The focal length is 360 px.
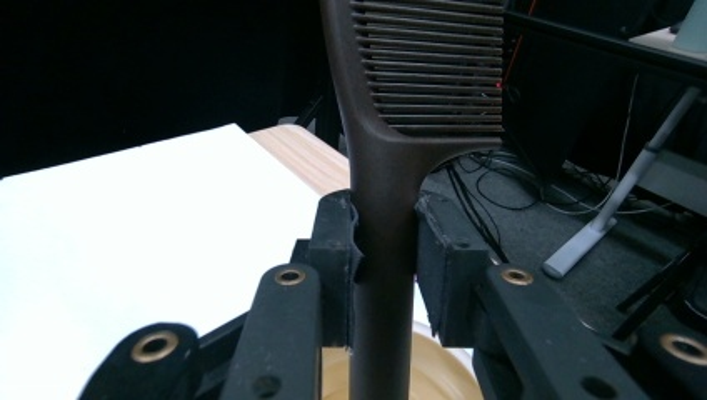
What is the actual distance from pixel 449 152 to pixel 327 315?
50mm

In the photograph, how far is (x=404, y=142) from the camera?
3.50 inches

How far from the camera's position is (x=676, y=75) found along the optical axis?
668 mm

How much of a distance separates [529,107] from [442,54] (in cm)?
172.1

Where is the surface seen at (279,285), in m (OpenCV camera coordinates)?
(-0.013, 0.016, 0.066)

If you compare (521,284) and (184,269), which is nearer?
(521,284)

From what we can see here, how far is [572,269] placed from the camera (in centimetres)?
127.1

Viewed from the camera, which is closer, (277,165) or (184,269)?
(184,269)

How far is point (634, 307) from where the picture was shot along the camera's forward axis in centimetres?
111.0

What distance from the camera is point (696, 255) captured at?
0.677 m

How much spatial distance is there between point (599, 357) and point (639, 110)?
1646mm

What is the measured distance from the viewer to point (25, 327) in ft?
0.788

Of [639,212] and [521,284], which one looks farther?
[639,212]

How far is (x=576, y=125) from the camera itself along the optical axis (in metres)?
1.333

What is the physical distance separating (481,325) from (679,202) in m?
1.523

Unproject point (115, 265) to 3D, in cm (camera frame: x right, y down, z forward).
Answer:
(-18.9, 5.3, 28.7)

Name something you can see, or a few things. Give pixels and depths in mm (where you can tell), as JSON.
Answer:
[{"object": "holder", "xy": [432, 370]}, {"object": "comb", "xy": [426, 75], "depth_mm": 90}]

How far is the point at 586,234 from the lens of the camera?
1378 mm
